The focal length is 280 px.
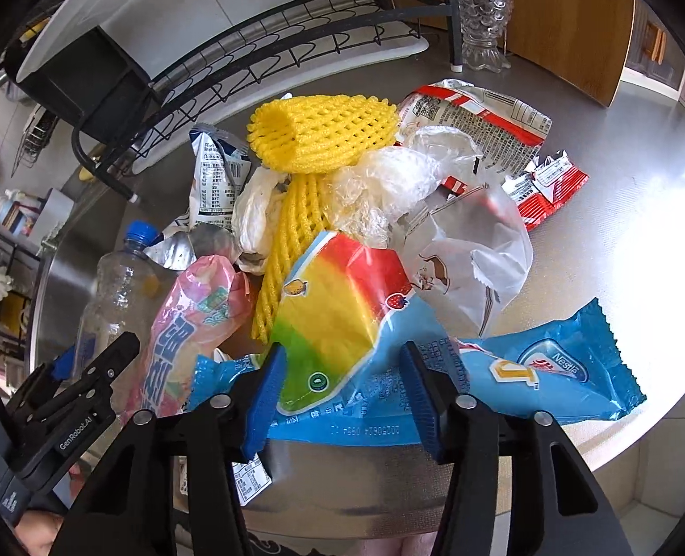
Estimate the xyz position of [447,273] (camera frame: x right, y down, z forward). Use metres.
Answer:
(0.041, -0.002, 0.102)

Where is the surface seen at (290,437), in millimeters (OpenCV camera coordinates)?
(-22, 69, 103)

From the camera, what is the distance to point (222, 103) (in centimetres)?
21.4

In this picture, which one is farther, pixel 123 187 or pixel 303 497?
pixel 123 187

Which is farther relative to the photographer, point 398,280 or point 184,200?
point 184,200

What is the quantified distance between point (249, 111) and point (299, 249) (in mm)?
202

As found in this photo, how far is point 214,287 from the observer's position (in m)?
0.139

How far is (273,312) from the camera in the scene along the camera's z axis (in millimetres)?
122

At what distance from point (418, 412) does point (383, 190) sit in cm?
9.4

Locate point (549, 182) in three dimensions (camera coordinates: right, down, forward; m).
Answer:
(0.129, -0.060, 0.127)

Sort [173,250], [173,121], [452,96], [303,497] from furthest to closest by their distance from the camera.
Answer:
[173,121] > [173,250] > [452,96] > [303,497]

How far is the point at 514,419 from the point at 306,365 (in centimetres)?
8.4

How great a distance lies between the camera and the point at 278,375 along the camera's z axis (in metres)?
0.100

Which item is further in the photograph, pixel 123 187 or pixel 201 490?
pixel 123 187

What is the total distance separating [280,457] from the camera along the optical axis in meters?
0.125

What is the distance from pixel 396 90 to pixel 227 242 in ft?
0.634

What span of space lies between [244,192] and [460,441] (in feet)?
0.557

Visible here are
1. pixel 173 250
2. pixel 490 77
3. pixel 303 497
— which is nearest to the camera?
pixel 303 497

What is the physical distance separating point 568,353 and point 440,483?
0.085 m

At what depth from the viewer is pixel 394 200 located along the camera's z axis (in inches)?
4.79

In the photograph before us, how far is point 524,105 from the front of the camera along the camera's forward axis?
11.0 cm

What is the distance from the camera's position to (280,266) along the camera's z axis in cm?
12.5

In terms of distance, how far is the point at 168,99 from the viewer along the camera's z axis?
0.295 metres
